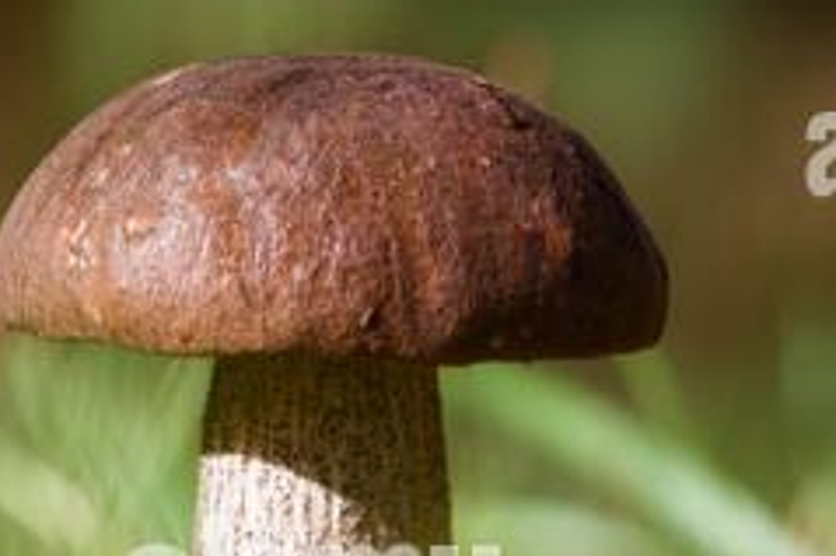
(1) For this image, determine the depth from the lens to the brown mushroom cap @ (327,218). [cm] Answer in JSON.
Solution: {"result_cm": 40.6}
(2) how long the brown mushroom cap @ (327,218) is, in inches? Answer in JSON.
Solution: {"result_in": 2.8}
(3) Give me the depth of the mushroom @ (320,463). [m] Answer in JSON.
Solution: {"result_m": 0.438}
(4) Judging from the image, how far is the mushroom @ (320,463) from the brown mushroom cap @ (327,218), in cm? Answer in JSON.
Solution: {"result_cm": 4.1}
